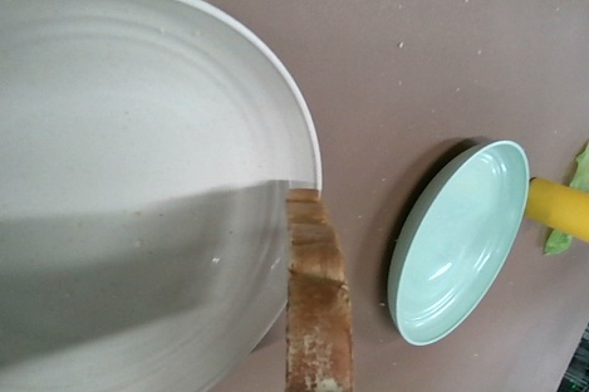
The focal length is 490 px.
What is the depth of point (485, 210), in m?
0.485
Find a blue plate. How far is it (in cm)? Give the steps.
Location: (461, 225)
Endpoints: (405, 340), (505, 141)
Apparent size = sqrt((505 - 405)^2 + (340 - 141)^2) = 223 px
True size ≈ 19.6 cm
Distance = focal length * true size / apparent size = 490 * 19.6 / 223 = 43.1 cm
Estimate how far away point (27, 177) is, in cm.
17.3
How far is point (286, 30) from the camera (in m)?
0.239
